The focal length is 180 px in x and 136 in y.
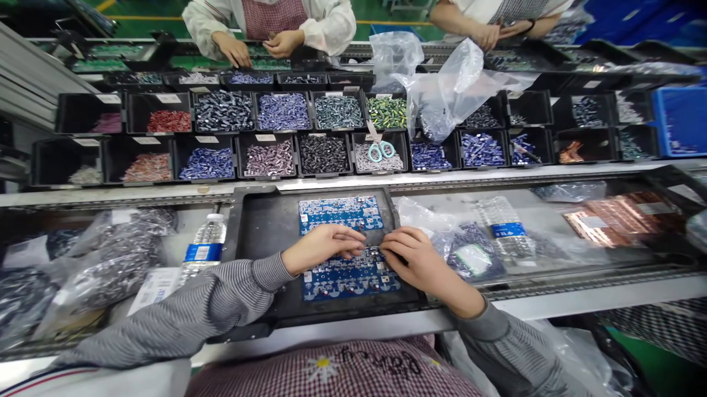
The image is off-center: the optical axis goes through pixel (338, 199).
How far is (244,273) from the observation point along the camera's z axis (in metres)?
0.20

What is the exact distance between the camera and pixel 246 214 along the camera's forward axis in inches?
13.77

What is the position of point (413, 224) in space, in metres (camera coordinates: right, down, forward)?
(0.195, 0.087, 0.453)

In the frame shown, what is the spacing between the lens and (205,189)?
0.37 meters

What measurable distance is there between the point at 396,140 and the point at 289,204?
324 millimetres

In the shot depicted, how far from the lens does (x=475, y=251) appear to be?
385 millimetres

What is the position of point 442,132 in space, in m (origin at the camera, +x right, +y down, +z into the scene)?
(0.233, -0.198, 0.392)

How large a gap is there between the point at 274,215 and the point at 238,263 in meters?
0.15

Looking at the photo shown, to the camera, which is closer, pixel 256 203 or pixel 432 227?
pixel 256 203

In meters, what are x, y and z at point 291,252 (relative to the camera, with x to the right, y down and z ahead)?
(-0.058, 0.089, 0.219)

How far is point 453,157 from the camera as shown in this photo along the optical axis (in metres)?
0.43

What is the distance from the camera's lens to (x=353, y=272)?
11.80 inches

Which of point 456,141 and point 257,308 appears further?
point 456,141

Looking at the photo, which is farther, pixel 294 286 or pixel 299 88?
pixel 299 88

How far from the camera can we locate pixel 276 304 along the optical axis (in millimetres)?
274

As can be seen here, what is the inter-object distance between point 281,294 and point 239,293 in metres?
0.12

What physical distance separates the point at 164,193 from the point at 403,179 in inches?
20.49

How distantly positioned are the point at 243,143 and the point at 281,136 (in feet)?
0.29

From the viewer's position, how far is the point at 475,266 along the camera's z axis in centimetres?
36.3

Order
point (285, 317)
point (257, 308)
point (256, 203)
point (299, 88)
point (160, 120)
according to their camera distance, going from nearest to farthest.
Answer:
1. point (257, 308)
2. point (285, 317)
3. point (256, 203)
4. point (160, 120)
5. point (299, 88)

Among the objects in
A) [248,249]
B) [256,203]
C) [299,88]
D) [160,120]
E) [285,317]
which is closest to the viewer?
[285,317]

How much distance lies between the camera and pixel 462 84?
0.969 feet

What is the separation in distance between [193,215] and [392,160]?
540 millimetres
